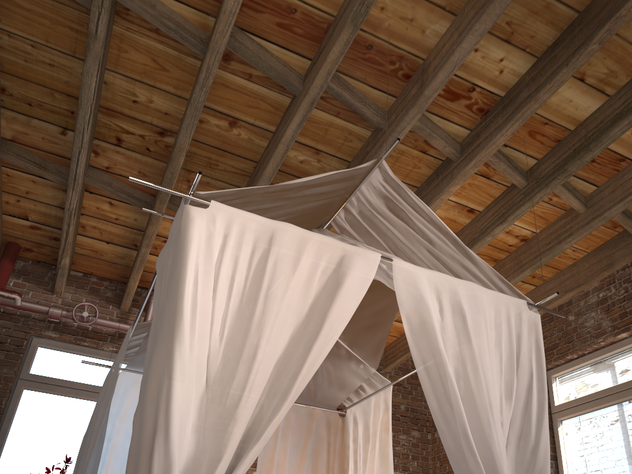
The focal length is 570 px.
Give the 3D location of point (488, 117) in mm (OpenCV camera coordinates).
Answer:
(1110, -770, 3699)

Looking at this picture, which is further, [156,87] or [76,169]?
[76,169]

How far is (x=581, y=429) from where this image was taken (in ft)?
14.7

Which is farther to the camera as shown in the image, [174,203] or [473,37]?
[174,203]

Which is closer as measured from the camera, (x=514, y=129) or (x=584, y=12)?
(x=584, y=12)

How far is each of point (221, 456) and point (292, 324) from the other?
0.59 m

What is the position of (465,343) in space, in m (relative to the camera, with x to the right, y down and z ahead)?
(0.67, 0.48, 2.50)

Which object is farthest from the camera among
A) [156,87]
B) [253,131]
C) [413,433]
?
[413,433]

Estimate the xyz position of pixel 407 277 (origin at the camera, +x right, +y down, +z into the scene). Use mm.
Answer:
(412, 184, 2532)

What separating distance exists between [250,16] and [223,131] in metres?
0.90

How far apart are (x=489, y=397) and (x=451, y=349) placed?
0.87 ft

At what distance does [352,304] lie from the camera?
7.80ft

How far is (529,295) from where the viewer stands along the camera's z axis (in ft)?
17.6

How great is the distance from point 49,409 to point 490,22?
457 cm

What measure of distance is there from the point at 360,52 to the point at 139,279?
112 inches

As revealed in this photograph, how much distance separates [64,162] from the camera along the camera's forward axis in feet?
14.3

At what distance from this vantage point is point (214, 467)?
1.79 m

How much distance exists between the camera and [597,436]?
14.2 feet

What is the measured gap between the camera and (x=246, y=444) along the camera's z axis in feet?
6.47

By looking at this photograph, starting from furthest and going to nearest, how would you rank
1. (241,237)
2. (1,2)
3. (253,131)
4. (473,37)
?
(253,131) > (1,2) > (473,37) > (241,237)

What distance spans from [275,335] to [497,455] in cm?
106

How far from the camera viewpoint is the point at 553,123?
12.3ft

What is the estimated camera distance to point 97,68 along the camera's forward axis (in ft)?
10.9
